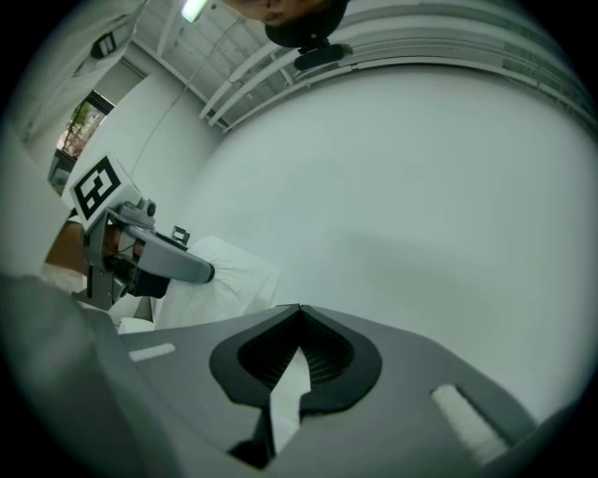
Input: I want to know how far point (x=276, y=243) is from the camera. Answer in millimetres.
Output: 397
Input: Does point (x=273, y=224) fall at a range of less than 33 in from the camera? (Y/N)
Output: Y.
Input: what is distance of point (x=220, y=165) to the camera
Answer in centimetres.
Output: 107.4
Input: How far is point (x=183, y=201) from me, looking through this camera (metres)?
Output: 1.516
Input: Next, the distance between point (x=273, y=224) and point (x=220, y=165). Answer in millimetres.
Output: 1070
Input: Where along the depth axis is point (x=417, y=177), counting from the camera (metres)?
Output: 0.260
